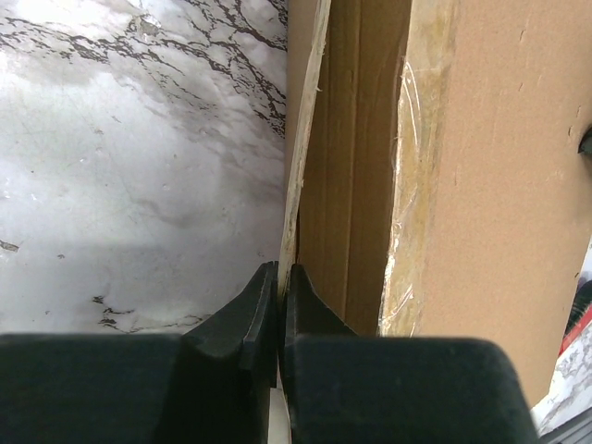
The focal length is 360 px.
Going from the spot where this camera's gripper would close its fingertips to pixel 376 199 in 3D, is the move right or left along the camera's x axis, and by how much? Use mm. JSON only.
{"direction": "right", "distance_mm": 33}

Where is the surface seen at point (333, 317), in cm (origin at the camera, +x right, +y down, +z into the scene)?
(0.8, 2.2, 8.9)

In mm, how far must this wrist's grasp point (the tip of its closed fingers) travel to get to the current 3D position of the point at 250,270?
21

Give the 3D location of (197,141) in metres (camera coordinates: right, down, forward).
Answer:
(-0.038, -0.032, 0.135)

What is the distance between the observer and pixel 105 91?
0.378ft

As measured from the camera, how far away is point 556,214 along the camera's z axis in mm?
196

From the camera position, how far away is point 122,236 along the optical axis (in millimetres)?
130

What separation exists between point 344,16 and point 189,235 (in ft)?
0.32

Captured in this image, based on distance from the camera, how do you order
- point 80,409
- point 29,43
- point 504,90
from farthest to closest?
1. point 504,90
2. point 29,43
3. point 80,409

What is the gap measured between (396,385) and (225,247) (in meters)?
0.13

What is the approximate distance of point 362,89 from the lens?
0.12 m

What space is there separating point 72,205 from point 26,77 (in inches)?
1.56

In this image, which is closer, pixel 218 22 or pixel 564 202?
pixel 218 22

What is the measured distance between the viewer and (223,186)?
0.15 metres

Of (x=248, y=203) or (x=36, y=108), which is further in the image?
(x=248, y=203)

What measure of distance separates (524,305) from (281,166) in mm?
164

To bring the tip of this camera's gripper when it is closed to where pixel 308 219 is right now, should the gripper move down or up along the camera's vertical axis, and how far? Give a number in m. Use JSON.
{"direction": "up", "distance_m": 0.022}

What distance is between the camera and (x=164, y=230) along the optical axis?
0.451 feet

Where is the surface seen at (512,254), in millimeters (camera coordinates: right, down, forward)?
(111, 15, 187)

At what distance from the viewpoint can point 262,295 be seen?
105mm

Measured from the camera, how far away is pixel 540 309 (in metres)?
0.22

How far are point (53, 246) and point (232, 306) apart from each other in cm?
6.9

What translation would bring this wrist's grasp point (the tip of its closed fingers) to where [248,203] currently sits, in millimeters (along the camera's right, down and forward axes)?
(-15, -28, 5)

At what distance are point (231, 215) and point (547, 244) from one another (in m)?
0.17

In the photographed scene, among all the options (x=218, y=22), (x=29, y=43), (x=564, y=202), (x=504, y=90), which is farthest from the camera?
(x=564, y=202)

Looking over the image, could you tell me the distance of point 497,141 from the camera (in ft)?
0.52
